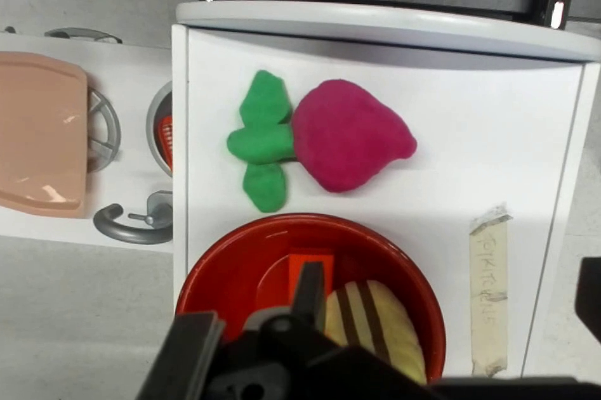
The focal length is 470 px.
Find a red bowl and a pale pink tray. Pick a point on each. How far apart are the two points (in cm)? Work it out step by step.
Red bowl: at (235, 284), depth ≈ 29.6 cm
Pale pink tray: at (32, 84), depth ≈ 64.0 cm
Offset across the image ≈ 44.3 cm
Depth offset = 64.0 − 29.6 = 34.4 cm
Straight-line distance = √(offset across the image² + depth offset²) = √(44.3² + 34.4²) = 56.1 cm
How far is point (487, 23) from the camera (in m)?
0.23
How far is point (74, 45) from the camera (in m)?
0.65
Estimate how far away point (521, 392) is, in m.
0.09
